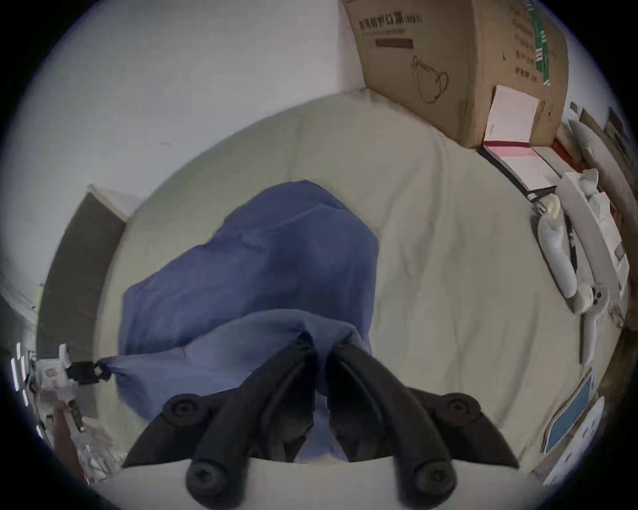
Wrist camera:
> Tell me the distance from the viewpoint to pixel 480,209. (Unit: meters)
Roughly 0.210 meters.
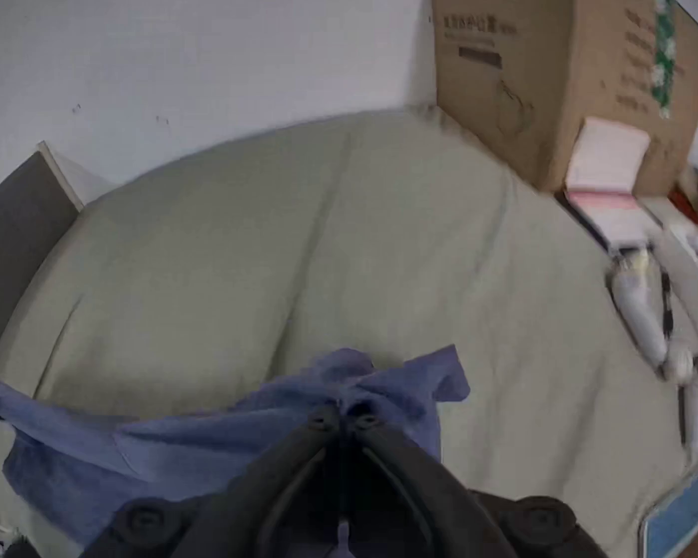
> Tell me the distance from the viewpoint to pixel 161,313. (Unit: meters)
Roughly 0.343 meters.
